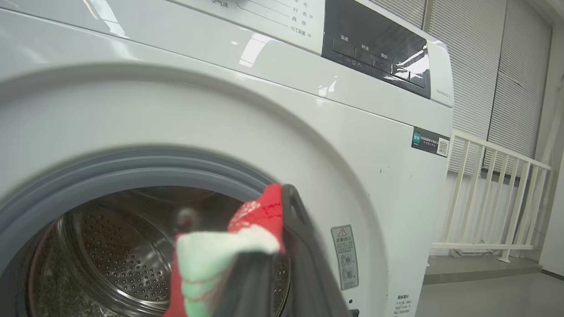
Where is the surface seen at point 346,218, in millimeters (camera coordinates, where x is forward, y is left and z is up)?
(243, -70, -66)

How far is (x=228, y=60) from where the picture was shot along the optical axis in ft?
0.55

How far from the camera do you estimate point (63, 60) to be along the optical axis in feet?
0.44

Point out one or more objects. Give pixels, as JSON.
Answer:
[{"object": "fabric", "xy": [258, 215]}, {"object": "steel drum", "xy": [112, 260]}, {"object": "white railing", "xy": [490, 191]}]

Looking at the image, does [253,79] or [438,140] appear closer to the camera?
[253,79]

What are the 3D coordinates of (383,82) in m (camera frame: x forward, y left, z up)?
(0.227, -0.104, 0.078)

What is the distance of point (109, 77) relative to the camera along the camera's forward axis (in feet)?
0.49

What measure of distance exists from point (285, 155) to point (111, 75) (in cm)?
14.5

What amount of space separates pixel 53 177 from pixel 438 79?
375 millimetres

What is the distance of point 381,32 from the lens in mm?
224

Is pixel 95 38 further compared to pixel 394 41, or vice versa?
pixel 394 41

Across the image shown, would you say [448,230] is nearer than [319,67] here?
No

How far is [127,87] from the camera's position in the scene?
15.4 cm

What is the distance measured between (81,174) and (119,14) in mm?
112

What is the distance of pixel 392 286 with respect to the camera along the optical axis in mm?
258

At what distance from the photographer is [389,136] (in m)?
0.23

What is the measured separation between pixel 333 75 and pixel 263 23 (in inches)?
2.97

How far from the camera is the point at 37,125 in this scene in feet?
0.46
